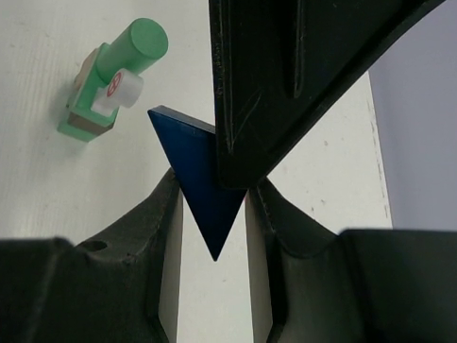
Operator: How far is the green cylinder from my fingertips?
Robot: about 12.3cm
